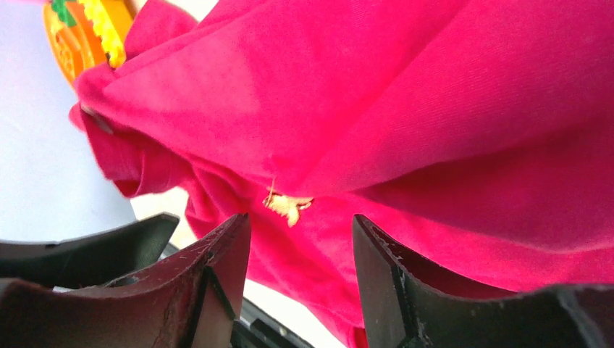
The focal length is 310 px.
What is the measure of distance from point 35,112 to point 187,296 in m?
0.540

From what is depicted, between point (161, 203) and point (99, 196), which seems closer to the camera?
point (161, 203)

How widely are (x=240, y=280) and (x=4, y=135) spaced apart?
1.664ft

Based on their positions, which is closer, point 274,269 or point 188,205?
point 274,269

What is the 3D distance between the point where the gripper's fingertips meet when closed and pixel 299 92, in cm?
6.4

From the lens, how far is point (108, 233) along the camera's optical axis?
0.205 metres

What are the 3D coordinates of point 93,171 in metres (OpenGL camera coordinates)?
(-0.359, 0.008, -0.519)

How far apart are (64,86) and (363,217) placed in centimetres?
53.7

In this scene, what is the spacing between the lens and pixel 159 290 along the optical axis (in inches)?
2.48

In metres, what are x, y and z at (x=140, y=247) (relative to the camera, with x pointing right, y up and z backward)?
(-0.115, -0.049, -0.215)

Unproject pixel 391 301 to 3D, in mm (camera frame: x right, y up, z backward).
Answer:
(22, -33, -82)

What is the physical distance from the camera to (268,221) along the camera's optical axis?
23.2 cm

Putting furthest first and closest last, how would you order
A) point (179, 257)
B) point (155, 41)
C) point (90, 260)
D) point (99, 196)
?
1. point (99, 196)
2. point (155, 41)
3. point (90, 260)
4. point (179, 257)

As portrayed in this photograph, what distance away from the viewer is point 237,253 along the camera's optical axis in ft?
0.399

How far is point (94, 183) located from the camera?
52.5 centimetres

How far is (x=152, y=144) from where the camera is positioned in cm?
24.4

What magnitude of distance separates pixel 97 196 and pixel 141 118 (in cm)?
41.0

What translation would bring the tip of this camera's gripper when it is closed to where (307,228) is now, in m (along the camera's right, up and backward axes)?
(0.004, -0.015, -0.061)

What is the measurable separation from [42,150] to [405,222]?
54.6 centimetres

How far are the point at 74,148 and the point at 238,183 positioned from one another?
418 millimetres

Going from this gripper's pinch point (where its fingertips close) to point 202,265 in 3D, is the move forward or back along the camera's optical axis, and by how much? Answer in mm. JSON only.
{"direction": "back", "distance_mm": 63}

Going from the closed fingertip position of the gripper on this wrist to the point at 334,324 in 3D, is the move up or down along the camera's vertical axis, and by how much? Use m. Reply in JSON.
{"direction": "down", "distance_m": 0.078}

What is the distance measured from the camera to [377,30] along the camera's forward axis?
124 millimetres

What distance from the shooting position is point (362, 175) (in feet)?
0.419

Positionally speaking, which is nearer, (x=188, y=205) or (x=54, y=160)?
(x=188, y=205)

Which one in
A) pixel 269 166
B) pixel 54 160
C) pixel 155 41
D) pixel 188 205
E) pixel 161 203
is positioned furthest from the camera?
pixel 54 160

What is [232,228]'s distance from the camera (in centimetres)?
12.0
